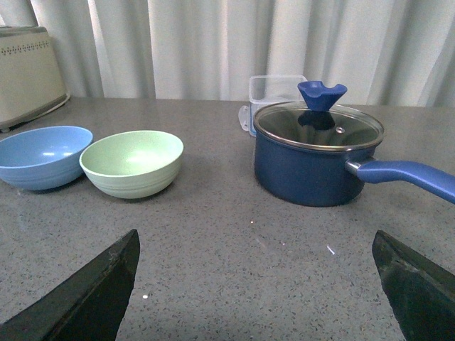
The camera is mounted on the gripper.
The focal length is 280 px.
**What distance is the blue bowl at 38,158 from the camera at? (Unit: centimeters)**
The camera is 45.5 centimeters from the blue bowl at 38,158.

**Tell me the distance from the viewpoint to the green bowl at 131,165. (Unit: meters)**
The camera is 0.443 meters from the green bowl at 131,165.

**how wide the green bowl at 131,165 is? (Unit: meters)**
0.127 meters

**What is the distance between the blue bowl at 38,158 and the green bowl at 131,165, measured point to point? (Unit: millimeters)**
Straight line: 157 millimeters.

